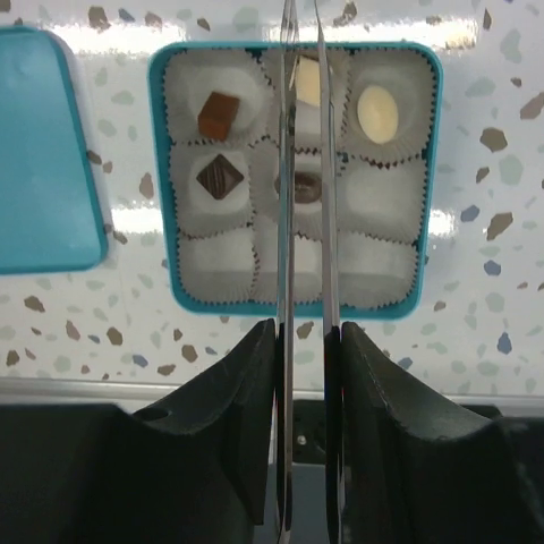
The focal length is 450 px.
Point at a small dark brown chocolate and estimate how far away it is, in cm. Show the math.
Pixel: (219, 178)
Edge pixels: (207, 165), (231, 189)
Size in the image = sqrt((231 - 207)^2 + (189 - 165)^2) = 34 px
Physical size: about 2.5 cm
Depth = focal length * physical size / size in the image = 450 * 2.5 / 34 = 33.1 cm
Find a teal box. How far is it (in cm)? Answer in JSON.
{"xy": [241, 308], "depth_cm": 34.8}
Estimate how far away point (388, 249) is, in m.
0.358
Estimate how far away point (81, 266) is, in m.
0.382
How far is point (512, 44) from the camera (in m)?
0.307
